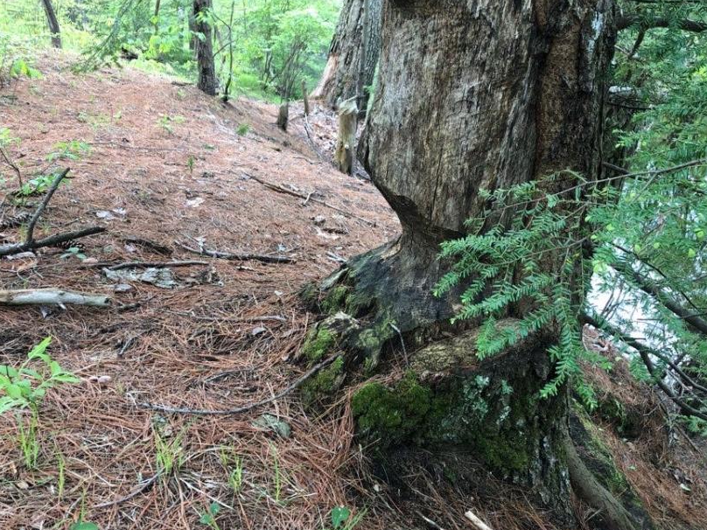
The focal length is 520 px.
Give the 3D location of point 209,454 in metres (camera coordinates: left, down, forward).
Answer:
(0.62, 0.82, 2.21)

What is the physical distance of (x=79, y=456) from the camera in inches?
82.2

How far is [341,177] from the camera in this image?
812 centimetres

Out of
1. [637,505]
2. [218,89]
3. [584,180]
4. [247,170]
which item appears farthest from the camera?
[218,89]

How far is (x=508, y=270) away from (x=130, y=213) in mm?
3520

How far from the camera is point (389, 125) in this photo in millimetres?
2520

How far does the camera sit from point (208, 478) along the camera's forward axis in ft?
6.89

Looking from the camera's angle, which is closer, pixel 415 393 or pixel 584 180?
pixel 584 180

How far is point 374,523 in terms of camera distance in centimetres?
211

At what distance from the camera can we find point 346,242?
5027mm

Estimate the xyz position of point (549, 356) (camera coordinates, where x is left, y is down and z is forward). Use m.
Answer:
(-0.94, 0.44, 2.47)

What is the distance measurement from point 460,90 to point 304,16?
12.4m

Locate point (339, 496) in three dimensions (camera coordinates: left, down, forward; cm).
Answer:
(6, 98, 216)

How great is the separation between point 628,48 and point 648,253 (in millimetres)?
1096

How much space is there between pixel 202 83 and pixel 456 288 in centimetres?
940

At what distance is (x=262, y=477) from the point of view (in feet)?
7.08

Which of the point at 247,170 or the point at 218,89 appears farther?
the point at 218,89

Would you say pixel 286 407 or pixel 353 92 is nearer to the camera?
pixel 286 407

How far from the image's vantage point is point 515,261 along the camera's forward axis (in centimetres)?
197

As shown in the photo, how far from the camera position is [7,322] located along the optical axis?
282 cm

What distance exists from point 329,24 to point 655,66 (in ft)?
43.8

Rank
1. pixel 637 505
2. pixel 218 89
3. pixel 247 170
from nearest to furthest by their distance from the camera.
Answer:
pixel 637 505, pixel 247 170, pixel 218 89

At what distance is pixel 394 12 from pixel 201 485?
2249mm
